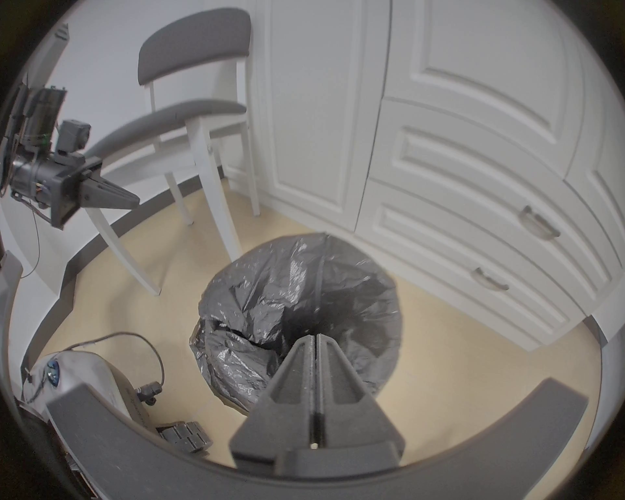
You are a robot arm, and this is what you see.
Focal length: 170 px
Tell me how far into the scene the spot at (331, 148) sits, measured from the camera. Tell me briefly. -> 15.6 inches.
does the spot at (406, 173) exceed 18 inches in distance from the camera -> no
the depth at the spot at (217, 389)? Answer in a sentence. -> It's about 5.3 inches away.
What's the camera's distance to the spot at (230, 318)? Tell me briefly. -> About 6.4 inches from the camera.
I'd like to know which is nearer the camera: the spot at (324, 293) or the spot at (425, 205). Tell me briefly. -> The spot at (324, 293), it seems.
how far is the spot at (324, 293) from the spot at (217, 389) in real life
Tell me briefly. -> Close to 7.1 inches.
